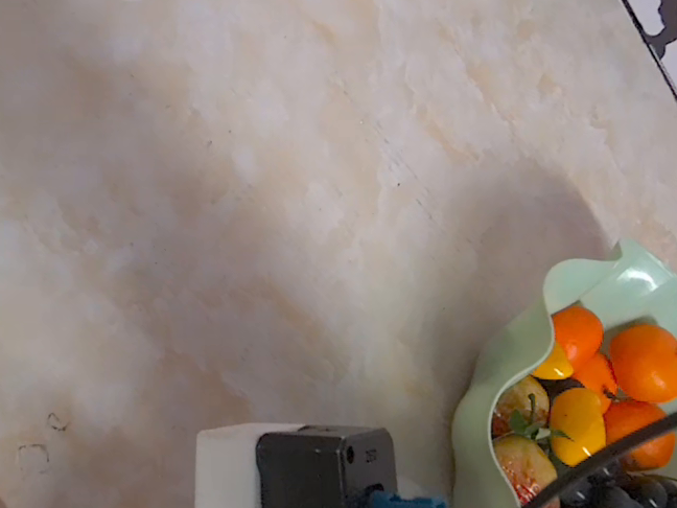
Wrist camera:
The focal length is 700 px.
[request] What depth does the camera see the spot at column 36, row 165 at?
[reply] roughly 25.1 centimeters
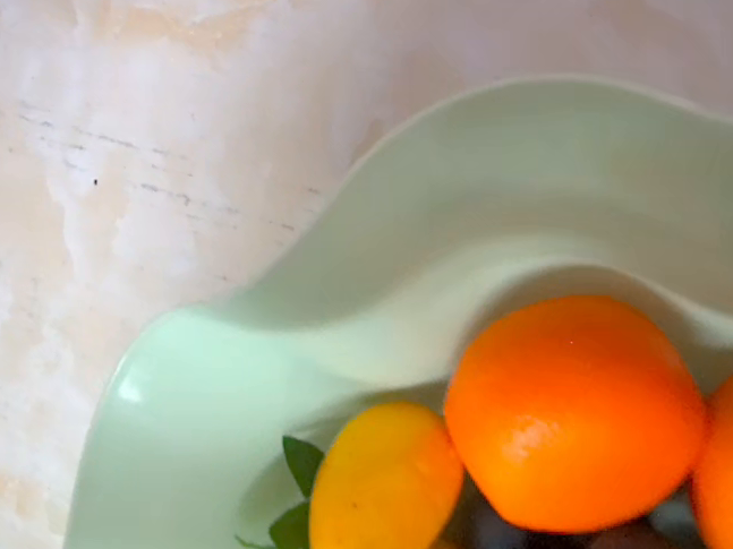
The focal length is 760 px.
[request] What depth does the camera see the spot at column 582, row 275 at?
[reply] roughly 13.3 centimeters
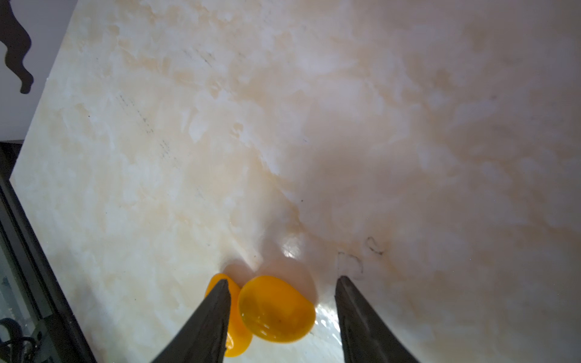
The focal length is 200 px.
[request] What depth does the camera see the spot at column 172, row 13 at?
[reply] roughly 13.8 centimeters
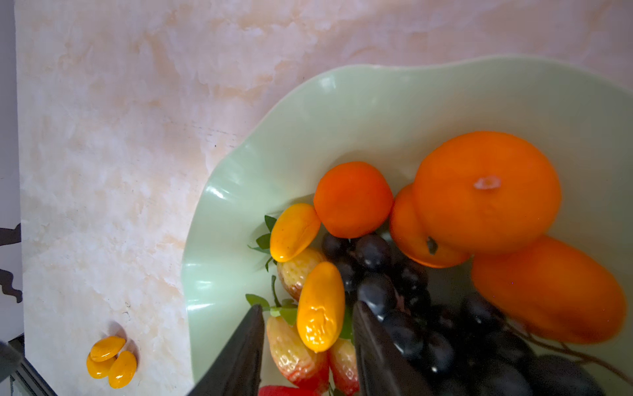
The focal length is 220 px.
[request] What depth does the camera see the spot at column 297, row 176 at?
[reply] roughly 12.2 centimeters
